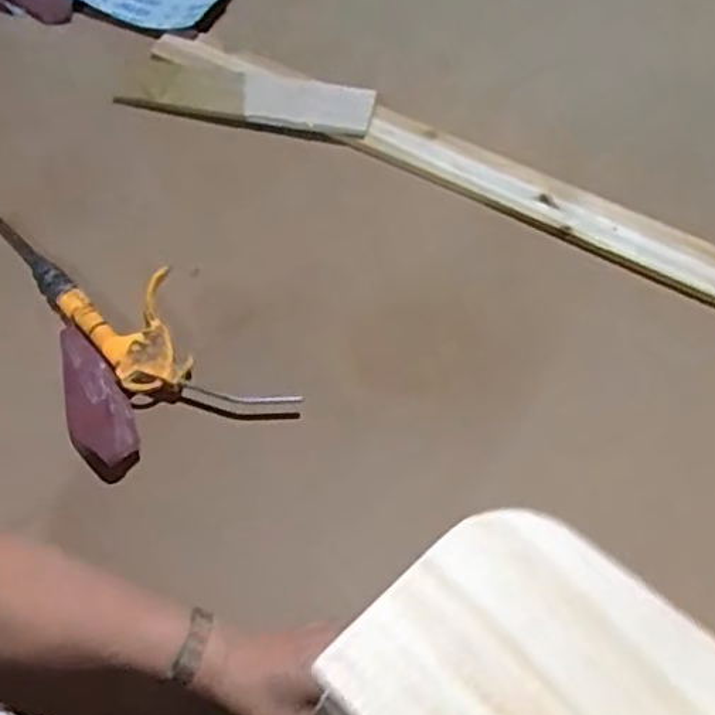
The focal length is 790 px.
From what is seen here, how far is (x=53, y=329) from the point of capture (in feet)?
2.168

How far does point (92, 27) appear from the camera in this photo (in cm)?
81.2

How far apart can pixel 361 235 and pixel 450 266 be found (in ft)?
0.282

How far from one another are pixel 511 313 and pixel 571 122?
1.099 ft

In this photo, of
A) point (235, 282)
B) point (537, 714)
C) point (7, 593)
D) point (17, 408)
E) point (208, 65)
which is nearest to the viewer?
point (537, 714)

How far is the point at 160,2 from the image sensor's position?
0.867 meters

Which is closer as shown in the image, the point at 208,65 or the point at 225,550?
the point at 225,550

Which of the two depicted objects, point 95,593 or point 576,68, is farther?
point 576,68

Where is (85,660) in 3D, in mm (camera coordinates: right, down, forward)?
(-164, 183, 455)

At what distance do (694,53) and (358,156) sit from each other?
1.345 feet

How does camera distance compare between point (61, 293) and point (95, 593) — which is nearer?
point (95, 593)

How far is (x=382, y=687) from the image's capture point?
5.27 inches

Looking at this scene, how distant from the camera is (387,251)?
714 millimetres

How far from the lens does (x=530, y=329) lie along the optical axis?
2.276 ft

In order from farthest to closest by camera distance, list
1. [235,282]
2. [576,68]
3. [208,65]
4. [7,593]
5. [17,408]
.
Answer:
[576,68] > [208,65] > [235,282] > [17,408] > [7,593]

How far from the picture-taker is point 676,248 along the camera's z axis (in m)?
0.732

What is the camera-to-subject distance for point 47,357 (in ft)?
2.109

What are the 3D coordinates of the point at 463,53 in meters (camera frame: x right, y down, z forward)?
(0.109, -0.319, 0.866)

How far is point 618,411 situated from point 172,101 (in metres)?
0.511

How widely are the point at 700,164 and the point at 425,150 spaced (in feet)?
0.805

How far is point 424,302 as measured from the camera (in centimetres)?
69.1

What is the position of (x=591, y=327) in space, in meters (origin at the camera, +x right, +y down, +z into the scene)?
(0.198, -0.024, 0.699)

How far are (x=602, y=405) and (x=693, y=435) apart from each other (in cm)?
7.3
